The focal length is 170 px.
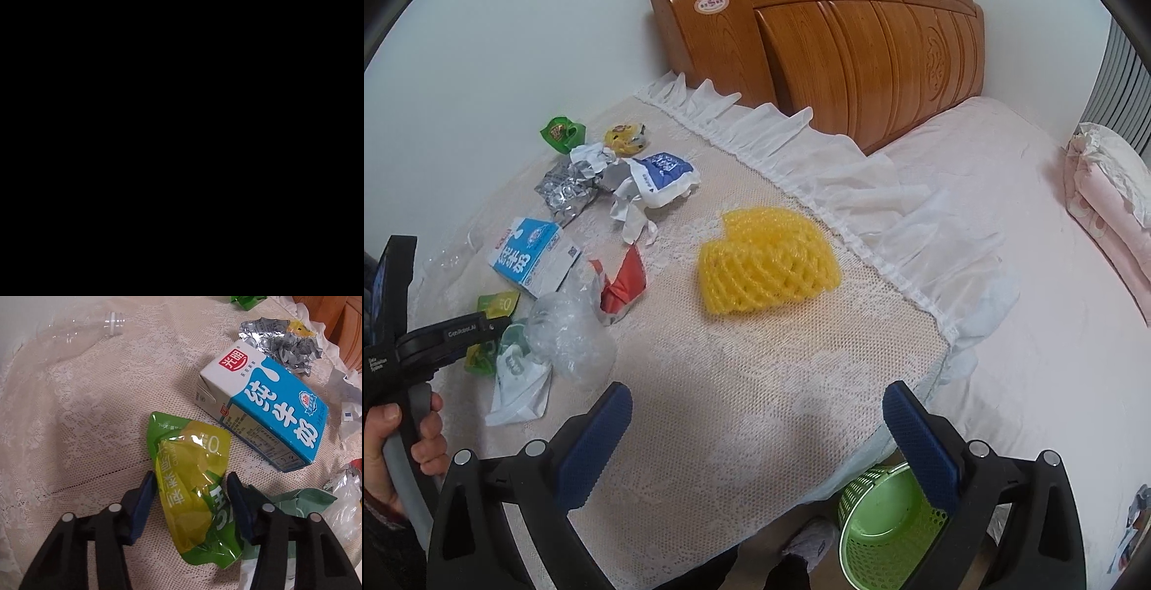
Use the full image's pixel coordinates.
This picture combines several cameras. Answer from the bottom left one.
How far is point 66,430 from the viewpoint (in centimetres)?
13.4

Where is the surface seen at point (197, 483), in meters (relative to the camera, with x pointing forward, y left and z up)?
(0.102, -0.010, -0.025)

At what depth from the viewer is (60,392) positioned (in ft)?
0.47

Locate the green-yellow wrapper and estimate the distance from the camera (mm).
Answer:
[194,485], 102 mm

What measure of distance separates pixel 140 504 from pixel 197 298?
0.30 m

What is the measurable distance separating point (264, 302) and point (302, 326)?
128 millimetres

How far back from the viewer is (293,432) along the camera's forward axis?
9.5 cm

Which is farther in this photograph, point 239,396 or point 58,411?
point 58,411

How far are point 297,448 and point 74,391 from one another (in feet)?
0.68

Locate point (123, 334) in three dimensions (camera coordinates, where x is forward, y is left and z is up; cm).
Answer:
(16.7, 7.3, 13.2)

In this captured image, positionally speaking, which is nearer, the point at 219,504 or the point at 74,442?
the point at 219,504

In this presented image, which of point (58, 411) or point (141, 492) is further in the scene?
point (58, 411)

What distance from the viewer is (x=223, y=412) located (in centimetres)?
12.4

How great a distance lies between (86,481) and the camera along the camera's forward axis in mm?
124

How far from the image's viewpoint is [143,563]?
0.11 metres

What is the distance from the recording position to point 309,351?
12.6cm

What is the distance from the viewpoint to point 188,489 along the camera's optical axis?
101 mm

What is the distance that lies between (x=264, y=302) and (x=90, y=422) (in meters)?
0.38
